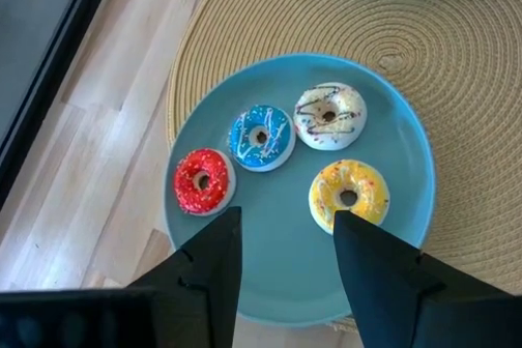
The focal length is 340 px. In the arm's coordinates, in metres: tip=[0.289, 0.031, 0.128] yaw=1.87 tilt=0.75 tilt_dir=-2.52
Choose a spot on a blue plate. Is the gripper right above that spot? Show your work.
Blue plate: at (404, 141)
Where the gripper would land: (332, 255)
Offset right in the image ≈ 0.054 m
Offset up in the image ≈ 0.070 m
Image right, in the arm's axes = (cos(yaw), sin(yaw)) = (cos(1.87), sin(1.87)) = (-0.295, 0.956)
Image up, in the arm's axes = (-sin(yaw), cos(yaw)) = (-0.956, -0.295)
Move = offset right × image right + offset up × image up = 0.054 × (-0.295, 0.956) + 0.070 × (-0.956, -0.295) = (-0.083, 0.031) m
New position = tip + move = (0.289, 0.031) + (-0.083, 0.031) = (0.206, 0.062) m
Length of the move = √((-0.083)² + 0.031²) = 0.089 m
Lined up (within 0.02 m)? 0.089 ≥ 0.02, so no
